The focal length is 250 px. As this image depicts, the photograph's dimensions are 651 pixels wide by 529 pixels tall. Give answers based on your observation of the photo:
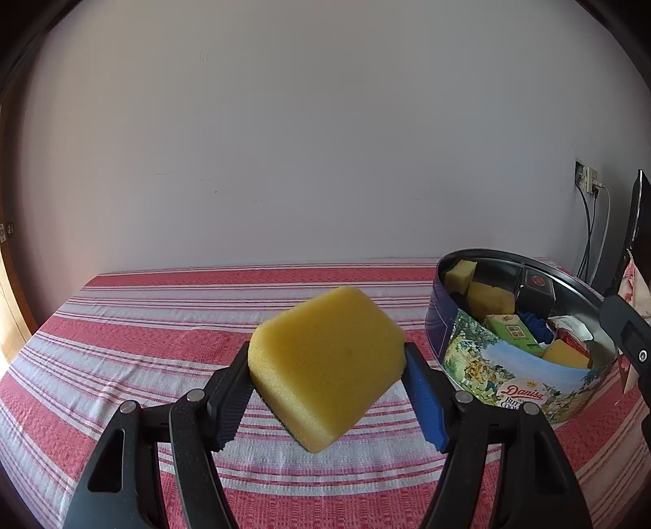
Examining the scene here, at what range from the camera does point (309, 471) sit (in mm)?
125

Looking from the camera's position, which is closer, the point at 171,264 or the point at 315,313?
the point at 315,313

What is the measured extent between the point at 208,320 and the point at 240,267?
0.16 metres

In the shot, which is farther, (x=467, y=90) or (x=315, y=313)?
(x=467, y=90)

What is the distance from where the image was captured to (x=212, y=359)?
21.8 centimetres

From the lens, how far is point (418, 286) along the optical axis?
358 millimetres

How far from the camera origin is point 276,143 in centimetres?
35.0

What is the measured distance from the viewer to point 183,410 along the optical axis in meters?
0.06

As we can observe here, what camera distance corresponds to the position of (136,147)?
31.0 centimetres

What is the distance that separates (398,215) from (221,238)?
0.32 m

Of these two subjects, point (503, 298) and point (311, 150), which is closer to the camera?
point (503, 298)

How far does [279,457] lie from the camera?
133mm

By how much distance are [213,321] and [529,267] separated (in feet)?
1.51

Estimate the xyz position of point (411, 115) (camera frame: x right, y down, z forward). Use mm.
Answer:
(142, -280, 343)

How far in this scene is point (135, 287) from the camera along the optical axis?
349 mm

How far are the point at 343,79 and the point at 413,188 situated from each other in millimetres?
227

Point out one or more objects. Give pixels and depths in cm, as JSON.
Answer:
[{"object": "yellow foam sponge", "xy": [325, 366], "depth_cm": 8.4}, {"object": "round printed metal cookie tin", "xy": [504, 362], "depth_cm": 14.7}]

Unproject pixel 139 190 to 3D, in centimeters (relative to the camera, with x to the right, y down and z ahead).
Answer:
(-35.3, -16.8, 34.9)
